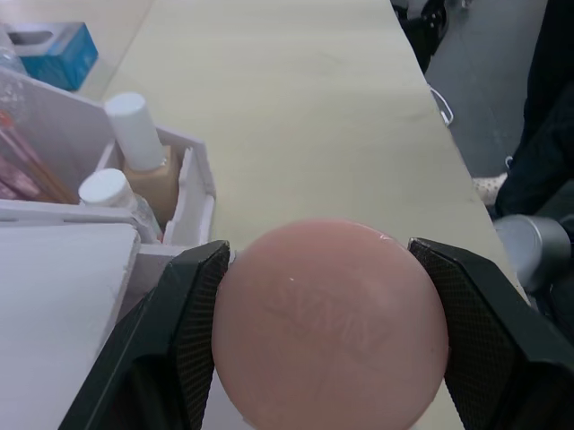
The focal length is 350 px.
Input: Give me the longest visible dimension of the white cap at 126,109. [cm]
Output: about 4.8 cm
